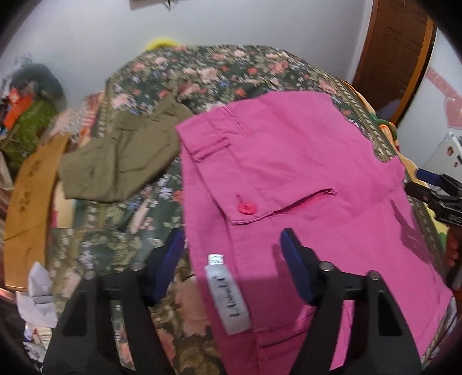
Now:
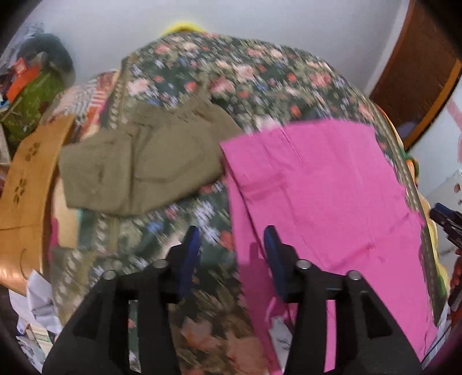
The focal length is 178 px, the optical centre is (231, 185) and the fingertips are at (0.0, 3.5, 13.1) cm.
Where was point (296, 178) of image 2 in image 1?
[240, 139]
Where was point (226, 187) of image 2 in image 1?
[181, 158]
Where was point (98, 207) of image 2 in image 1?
[89, 196]
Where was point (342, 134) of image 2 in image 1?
[286, 101]
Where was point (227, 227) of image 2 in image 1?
[179, 185]
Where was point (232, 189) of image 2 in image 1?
[184, 156]
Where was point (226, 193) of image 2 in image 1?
[180, 161]
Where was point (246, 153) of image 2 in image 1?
[195, 128]
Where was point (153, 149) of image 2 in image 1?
[132, 146]
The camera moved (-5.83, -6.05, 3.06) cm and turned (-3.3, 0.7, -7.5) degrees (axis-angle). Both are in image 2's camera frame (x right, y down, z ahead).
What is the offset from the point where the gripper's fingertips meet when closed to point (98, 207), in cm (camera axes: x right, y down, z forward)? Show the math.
In image 1: (89, 196)
Lens distortion: too large to triangulate
Estimated depth ≈ 20.6 cm
Right of the camera ≈ -19.7 cm
Down from the camera ≈ 3.2 cm
Offset = (right, down, depth) - fingertips = (-19.7, 3.2, 20.6) - (0.0, 3.5, 13.1) = (-19.7, -0.3, 7.5) cm
Would closing now pinch that exact spot? no
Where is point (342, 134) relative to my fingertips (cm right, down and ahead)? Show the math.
In image 1: (286, 101)
Lens distortion: too large to triangulate
Estimated depth ≈ 21.4 cm
Right of the camera ≈ 16.1 cm
Down from the camera ≈ -7.5 cm
Offset = (right, down, depth) - fingertips = (16.1, -7.5, 21.4) - (0.0, 3.5, 13.1) = (16.1, -11.0, 8.3) cm
Would closing now pinch that exact spot? no
